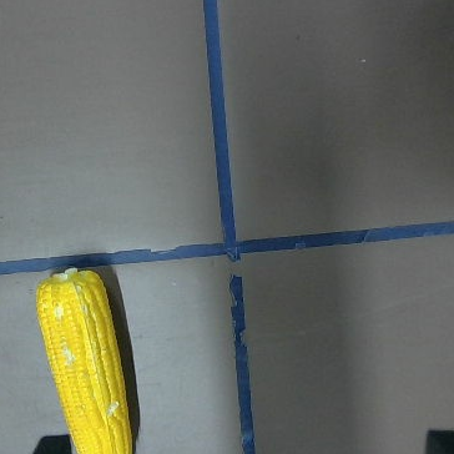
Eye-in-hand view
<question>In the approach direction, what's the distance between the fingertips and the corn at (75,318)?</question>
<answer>246 mm.</answer>
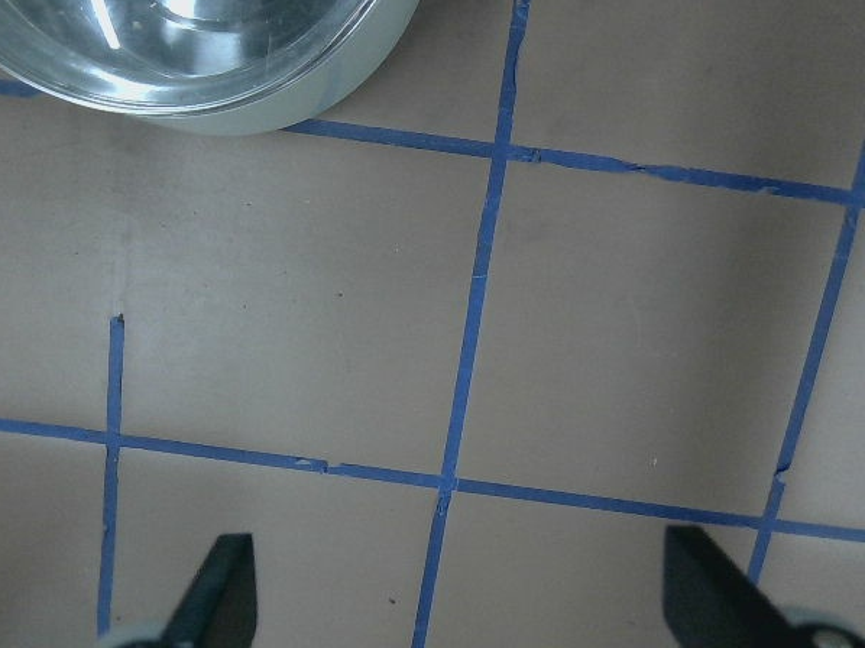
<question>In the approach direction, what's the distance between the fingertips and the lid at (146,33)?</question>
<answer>241 mm.</answer>
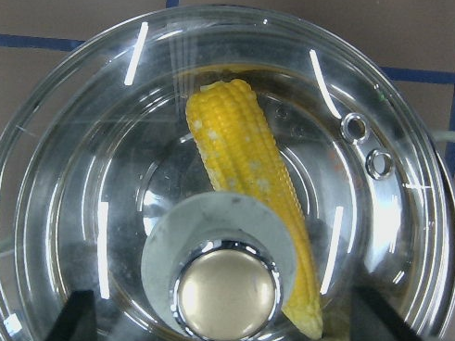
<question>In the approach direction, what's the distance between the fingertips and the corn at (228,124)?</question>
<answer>107 mm.</answer>
